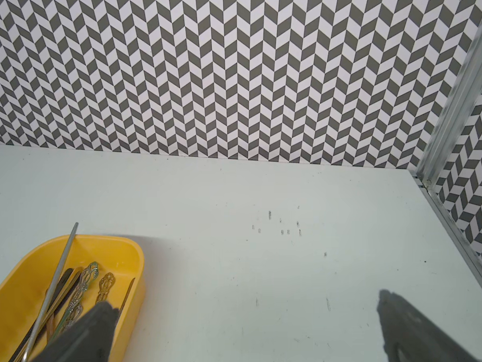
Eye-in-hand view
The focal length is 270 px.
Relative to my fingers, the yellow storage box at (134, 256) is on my left.
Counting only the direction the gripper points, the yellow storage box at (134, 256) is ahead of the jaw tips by 21 cm.
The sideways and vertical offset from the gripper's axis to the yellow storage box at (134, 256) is 13 cm to the left and 20 cm down.
